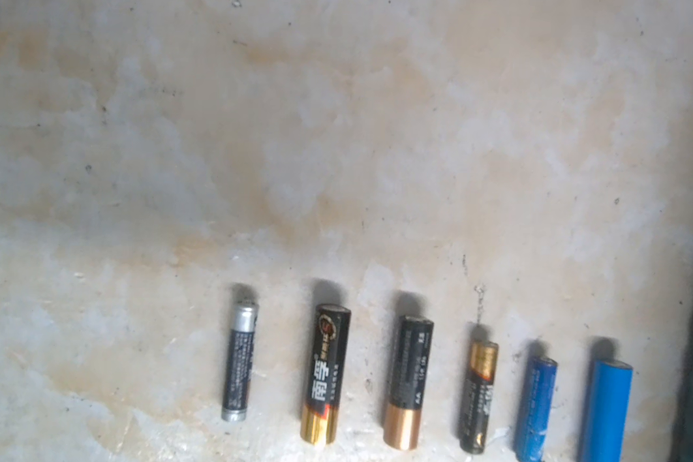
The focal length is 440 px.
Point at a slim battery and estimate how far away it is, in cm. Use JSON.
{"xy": [330, 333], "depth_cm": 16.1}
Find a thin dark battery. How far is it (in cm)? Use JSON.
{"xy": [482, 361], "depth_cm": 17.5}
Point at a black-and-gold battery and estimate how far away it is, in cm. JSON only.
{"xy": [412, 347], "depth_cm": 16.6}
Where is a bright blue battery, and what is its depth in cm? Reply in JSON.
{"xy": [613, 374], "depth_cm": 18.0}
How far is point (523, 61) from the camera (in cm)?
17.4
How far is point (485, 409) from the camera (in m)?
0.176
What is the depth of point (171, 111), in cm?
15.9
